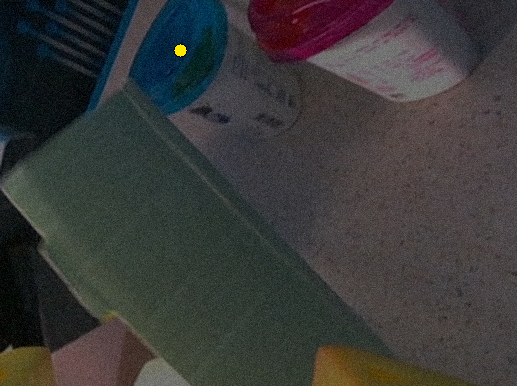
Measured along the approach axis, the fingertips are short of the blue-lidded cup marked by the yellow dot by 32.4 centimetres.
